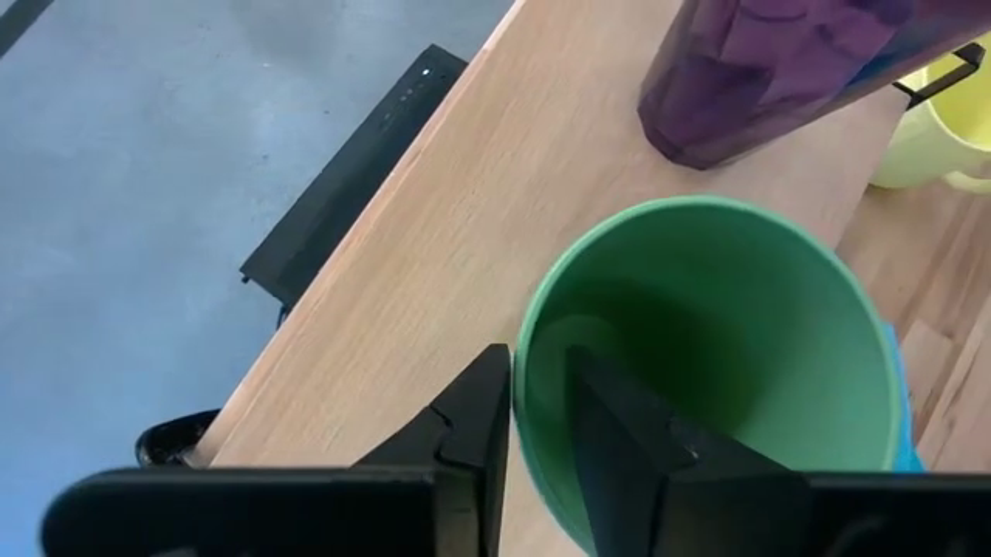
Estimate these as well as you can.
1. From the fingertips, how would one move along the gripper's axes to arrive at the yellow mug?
Right by 28.5 centimeters; up by 3.1 centimeters; forward by 25.0 centimeters
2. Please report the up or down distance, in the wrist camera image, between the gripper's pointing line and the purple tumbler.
Up by 6.8 centimeters
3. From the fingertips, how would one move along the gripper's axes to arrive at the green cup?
Right by 4.6 centimeters; up by 0.5 centimeters; forward by 3.4 centimeters
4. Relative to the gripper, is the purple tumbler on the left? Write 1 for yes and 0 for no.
0
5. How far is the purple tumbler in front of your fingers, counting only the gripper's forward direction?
8.0 centimeters
